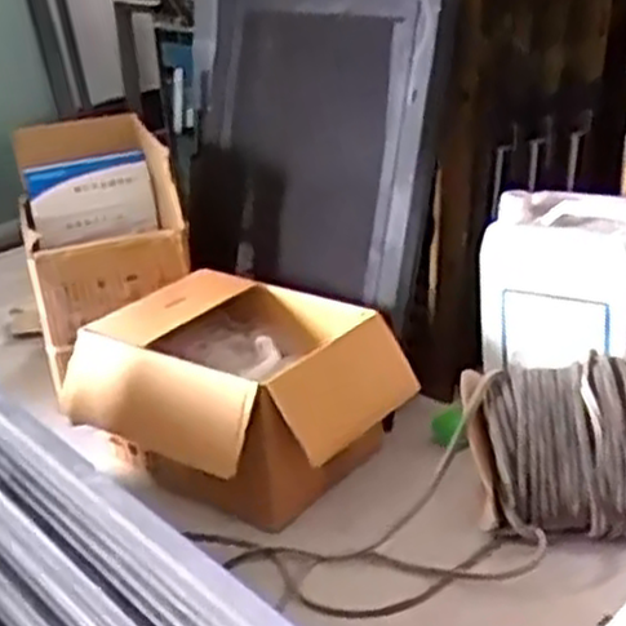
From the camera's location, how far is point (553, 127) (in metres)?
1.77

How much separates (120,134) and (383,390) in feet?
3.09

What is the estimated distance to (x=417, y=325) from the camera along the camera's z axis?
1781mm

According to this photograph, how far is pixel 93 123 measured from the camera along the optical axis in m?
2.07

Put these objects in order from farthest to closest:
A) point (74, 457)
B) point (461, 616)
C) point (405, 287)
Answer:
1. point (405, 287)
2. point (461, 616)
3. point (74, 457)

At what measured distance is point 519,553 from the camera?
139.7 centimetres

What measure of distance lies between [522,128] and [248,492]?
32.11 inches

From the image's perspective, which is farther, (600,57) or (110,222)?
(110,222)

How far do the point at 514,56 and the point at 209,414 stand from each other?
2.690 ft

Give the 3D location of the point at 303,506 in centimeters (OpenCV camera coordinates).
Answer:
(-1.5, 32.3, 160.5)

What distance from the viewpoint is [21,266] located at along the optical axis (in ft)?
8.79

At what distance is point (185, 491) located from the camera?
1.65 m

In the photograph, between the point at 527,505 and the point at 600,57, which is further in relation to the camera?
the point at 600,57

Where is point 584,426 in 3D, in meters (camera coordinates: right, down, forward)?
(0.379, 0.159, 1.344)

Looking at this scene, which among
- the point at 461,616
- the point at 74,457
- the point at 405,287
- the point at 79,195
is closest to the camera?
the point at 74,457

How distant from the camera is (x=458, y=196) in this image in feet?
5.64

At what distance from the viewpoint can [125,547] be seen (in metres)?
0.93

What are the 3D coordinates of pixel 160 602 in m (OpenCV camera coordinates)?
(-0.138, 0.262, 0.874)

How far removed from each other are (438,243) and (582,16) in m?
0.49

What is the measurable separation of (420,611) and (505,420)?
0.955 ft

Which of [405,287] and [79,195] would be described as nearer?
[405,287]

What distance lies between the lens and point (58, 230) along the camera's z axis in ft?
6.62

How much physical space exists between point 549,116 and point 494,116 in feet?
0.44
